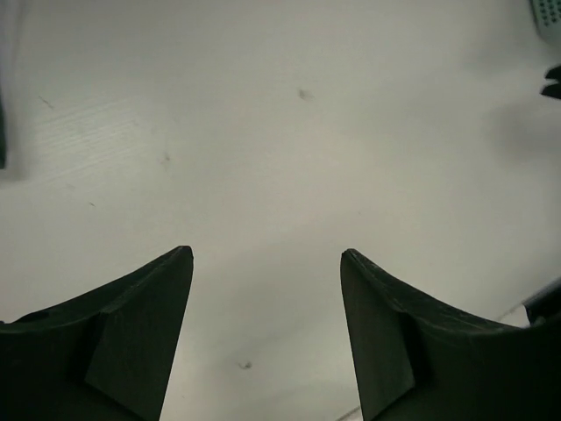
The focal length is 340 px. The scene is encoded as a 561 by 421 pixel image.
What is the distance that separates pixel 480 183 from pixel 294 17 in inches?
15.10

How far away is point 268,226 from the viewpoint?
438 millimetres

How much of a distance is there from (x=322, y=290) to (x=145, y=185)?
262 mm

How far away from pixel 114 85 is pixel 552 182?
712mm

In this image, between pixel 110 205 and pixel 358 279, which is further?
pixel 110 205

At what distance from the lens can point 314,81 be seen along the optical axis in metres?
0.451

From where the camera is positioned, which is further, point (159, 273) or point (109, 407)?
point (159, 273)

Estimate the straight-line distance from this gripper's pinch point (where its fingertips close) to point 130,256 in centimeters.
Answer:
28.9

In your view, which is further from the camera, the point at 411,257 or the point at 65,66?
the point at 411,257

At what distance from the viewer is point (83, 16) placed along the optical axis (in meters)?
0.366

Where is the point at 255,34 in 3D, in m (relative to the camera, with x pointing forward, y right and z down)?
(0.425, -0.027, -0.226)

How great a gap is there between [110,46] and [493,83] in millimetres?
566

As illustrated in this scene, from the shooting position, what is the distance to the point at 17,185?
0.352 meters

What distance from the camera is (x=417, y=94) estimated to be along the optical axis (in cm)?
50.4

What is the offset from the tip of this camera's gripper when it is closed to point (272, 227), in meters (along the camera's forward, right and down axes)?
(0.290, -0.001, -0.002)

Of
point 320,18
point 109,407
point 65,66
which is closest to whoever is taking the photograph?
point 109,407

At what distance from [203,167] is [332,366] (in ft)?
1.051

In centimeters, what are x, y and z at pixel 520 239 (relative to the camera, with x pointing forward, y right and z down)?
(58.0, 41.7, 3.9)

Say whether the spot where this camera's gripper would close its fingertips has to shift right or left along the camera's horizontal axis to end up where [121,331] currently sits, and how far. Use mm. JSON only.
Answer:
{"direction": "left", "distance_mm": 33}

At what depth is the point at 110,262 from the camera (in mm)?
381

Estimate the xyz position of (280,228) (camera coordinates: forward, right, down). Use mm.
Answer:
(443, 5, 16)

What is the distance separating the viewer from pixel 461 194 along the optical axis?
0.536 m

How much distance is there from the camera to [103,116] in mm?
375

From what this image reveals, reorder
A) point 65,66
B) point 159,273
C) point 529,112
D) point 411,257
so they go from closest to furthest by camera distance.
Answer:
1. point 159,273
2. point 65,66
3. point 411,257
4. point 529,112

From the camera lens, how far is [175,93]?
0.397 meters

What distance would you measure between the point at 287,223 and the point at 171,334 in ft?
1.080

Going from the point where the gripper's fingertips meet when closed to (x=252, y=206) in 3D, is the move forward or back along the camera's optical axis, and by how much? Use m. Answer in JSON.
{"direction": "forward", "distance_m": 0.281}
